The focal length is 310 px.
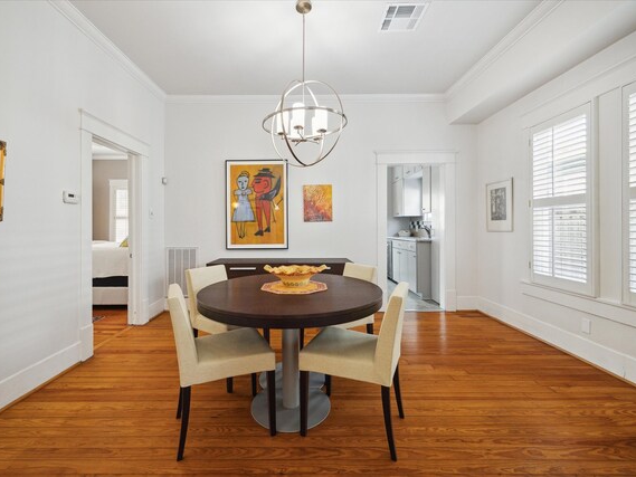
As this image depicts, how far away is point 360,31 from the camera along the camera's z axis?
2.83m

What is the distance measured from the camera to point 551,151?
10.2 ft

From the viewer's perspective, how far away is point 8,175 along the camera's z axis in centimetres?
197

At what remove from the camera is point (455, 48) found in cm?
317

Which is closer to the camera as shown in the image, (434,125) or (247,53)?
(247,53)

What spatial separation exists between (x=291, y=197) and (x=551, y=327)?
3.29 meters

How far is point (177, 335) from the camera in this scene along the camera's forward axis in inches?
61.4

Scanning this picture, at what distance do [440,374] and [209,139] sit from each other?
393cm

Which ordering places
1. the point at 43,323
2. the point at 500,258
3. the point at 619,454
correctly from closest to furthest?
the point at 619,454 < the point at 43,323 < the point at 500,258

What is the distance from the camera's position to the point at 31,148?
7.05 feet

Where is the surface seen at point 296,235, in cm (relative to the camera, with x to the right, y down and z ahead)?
(-31, -5, 431)

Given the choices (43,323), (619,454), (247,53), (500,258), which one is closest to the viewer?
(619,454)

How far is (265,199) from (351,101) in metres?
1.82

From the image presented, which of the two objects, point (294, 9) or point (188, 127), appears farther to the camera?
point (188, 127)

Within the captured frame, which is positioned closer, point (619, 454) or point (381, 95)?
point (619, 454)

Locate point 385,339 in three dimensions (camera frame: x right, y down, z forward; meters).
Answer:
(0.34, 0.52, 1.58)

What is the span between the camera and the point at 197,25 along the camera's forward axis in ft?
8.85

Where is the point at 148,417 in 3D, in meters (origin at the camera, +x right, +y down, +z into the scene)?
(-1.07, 1.12, 1.90)

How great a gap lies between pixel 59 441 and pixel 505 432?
252cm

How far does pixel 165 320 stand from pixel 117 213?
4.38 m

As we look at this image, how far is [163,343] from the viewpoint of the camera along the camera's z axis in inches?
122

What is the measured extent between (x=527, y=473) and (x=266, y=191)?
3.68m

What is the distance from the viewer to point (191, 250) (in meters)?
4.23
